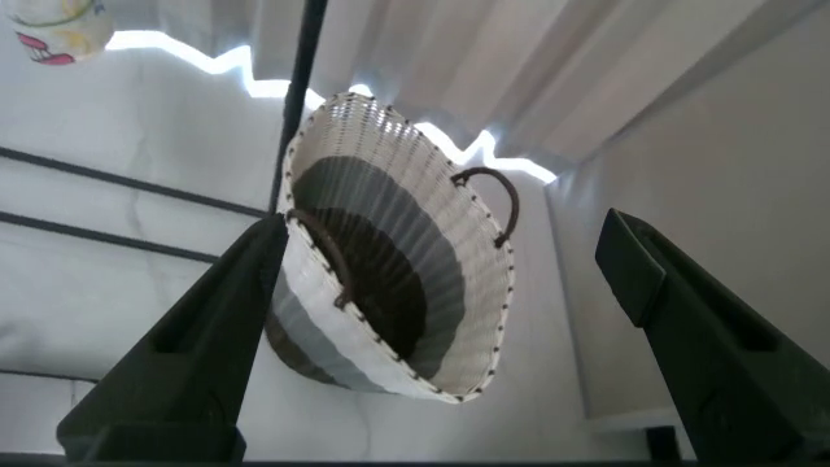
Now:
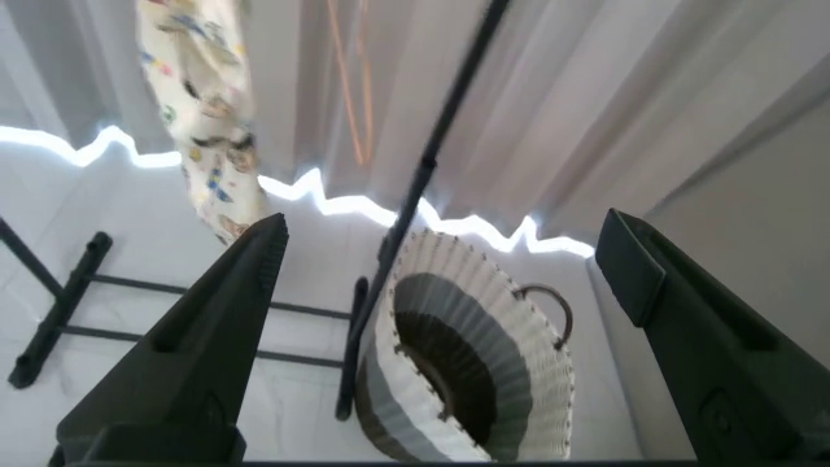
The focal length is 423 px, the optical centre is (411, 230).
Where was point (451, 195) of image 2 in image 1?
[401, 86]
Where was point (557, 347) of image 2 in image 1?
[497, 244]
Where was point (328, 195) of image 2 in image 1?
[257, 75]
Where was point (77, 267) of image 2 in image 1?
out of view
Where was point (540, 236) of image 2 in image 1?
[498, 153]
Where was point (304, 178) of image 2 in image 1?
[229, 53]
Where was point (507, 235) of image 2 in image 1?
[462, 147]
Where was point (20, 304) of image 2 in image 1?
out of view
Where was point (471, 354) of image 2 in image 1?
[402, 265]
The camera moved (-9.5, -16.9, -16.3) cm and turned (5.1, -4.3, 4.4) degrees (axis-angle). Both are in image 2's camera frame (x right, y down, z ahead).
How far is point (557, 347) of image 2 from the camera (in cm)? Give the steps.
Match in image 1: (497, 244)
Lens distortion: small
Corrected for the turn = (497, 244) rotated by (-5.1, 4.3, -4.4) degrees = (534, 274)
Shift in y = 274 - 347 = -73 px
Pixels from centre = 274 - 230 = 44 px
Depth = (focal length * move down - pixels from centre * move ahead) / shift = (423 * (-16.9) - 44 * (-16.3)) / (-73) = (-7148.7 - (-717.2)) / (-73) = -6431.5 / (-73) = 88.1 cm
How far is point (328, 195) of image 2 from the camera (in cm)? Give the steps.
Match in image 1: (257, 75)
Lens distortion: small
Corrected for the turn = (257, 75) rotated by (-5.1, 4.3, -4.4) degrees = (286, 130)
Shift in y = 130 - 195 = -65 px
Pixels from centre = 130 - 230 = -100 px
Depth = (focal length * move down - pixels from centre * move ahead) / shift = (423 * (-16.9) - (-100) * (-16.3)) / (-65) = (-7148.7 - 1630) / (-65) = -8778.7 / (-65) = 135.1 cm
